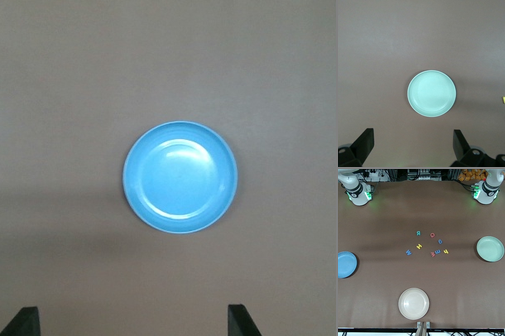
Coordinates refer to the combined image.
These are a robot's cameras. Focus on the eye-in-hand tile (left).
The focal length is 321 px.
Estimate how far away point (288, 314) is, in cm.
60.8
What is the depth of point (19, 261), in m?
0.607
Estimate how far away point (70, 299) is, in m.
0.615
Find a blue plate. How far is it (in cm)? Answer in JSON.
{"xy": [179, 178], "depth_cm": 57.5}
